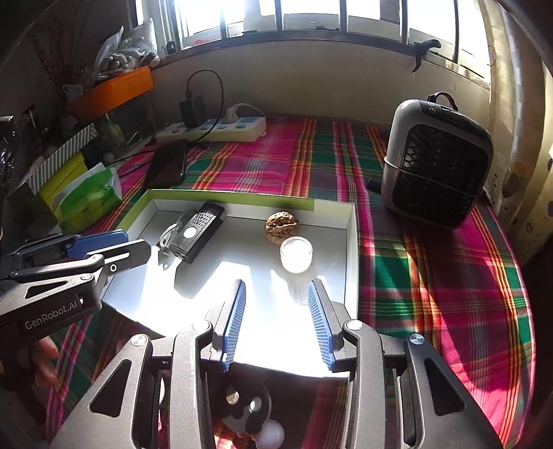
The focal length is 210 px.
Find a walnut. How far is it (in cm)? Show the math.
Location: (281, 226)
Endpoints: (266, 235), (295, 218)
Size in pixels = sqrt((295 - 266)^2 + (235 - 218)^2) = 34 px
Physical size ≈ 3.0 cm
Depth = focal length * physical size / size in pixels = 210 * 3.0 / 34 = 18.5 cm
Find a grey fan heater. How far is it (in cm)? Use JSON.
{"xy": [438, 158], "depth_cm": 14.7}
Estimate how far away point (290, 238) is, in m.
0.184
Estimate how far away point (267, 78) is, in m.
0.402
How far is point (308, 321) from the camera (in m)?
0.153
